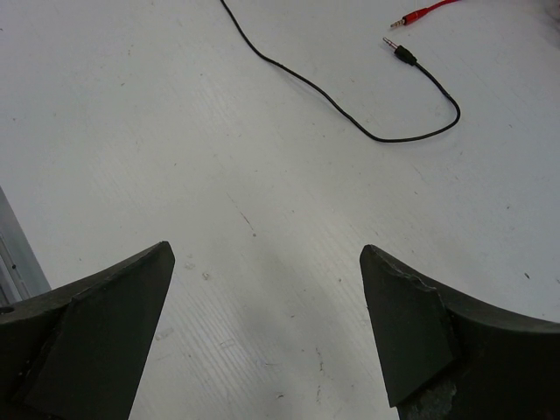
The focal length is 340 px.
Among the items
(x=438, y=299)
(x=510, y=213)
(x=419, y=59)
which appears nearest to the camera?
(x=438, y=299)

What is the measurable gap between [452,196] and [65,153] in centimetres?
32.3

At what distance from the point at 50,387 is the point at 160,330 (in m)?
0.193

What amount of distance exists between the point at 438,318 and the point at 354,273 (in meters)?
0.174

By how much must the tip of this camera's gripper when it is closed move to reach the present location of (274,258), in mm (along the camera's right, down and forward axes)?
(2, 16, 111)

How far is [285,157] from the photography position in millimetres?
279

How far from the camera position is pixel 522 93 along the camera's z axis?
0.917ft

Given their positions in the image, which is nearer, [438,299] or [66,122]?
[438,299]

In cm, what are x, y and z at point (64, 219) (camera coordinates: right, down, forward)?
(-17.7, 0.3, 27.9)

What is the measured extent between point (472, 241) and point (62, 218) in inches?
12.73

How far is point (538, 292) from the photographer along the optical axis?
9.55 inches

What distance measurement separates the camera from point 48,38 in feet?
1.062

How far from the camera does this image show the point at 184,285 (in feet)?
0.851

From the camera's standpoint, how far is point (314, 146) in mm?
280

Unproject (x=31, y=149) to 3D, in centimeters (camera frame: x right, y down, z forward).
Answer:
(-21.7, -5.8, 29.6)

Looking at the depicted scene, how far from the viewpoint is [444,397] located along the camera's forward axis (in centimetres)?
7.9

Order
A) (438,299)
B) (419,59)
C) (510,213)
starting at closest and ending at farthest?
(438,299), (510,213), (419,59)

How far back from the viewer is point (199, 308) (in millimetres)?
255

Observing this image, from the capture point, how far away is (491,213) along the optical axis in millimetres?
258

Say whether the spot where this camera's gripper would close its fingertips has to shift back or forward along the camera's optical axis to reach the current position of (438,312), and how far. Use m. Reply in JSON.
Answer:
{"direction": "back", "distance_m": 0.068}

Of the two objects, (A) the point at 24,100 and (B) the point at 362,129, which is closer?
(B) the point at 362,129

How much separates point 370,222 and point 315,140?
0.264ft

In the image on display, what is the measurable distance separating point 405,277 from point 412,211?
6.71 inches

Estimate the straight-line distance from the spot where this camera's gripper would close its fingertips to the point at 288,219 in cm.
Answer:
11.9

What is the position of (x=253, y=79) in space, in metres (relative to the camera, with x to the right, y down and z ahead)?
(-0.024, -0.119, 0.298)

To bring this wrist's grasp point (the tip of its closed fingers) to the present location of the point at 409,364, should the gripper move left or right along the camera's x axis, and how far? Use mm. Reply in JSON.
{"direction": "right", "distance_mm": 44}
